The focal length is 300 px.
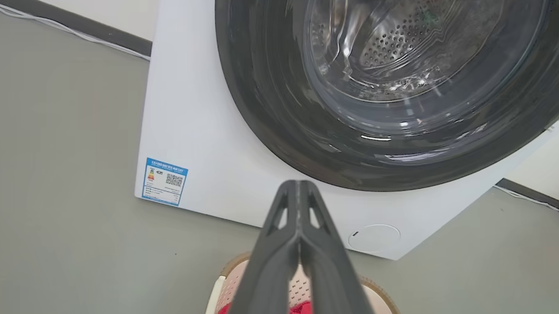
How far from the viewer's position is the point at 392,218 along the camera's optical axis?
56.1 centimetres

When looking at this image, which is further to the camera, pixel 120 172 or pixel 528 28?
pixel 120 172

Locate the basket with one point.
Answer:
[383, 295]

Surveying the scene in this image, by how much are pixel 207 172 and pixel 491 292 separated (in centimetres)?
72.6

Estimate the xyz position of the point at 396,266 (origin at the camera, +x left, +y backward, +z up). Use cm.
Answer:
(-25.7, -65.2, -24.3)

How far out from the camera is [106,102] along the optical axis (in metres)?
0.683

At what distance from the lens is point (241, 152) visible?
0.457 metres

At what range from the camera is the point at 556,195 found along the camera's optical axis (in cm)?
106.6

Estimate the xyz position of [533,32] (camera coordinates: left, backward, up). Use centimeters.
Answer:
(-32.0, -34.1, 15.7)

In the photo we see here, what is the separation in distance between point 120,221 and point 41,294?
13.9cm

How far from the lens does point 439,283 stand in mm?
659

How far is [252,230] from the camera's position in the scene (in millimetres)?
593

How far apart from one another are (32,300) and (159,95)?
0.321 m

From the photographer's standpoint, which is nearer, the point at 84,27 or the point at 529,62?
the point at 529,62

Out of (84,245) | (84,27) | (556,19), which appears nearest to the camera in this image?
(556,19)

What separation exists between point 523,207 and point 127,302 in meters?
1.234

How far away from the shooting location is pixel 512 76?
0.381m

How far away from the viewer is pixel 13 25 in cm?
75.2
